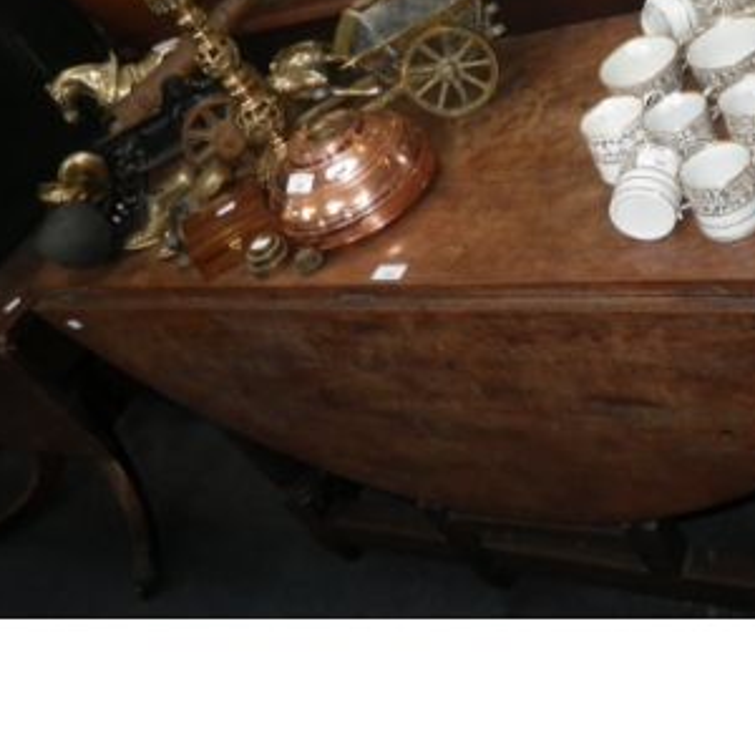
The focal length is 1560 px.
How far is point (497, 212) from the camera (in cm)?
154.8
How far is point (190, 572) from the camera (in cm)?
221.5
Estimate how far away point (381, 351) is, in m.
1.566
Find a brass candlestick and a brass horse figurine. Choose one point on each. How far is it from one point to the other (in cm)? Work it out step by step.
Brass candlestick: at (215, 56), depth ≈ 163.8 cm
Brass horse figurine: at (101, 81), depth ≈ 178.1 cm
Gap across the image ≈ 15.8 cm
Depth gap = 178.1 - 163.8 = 14.3 cm
Straight-line distance = √(gap across the image² + depth gap²) = √(15.8² + 14.3²) = 21.3 cm
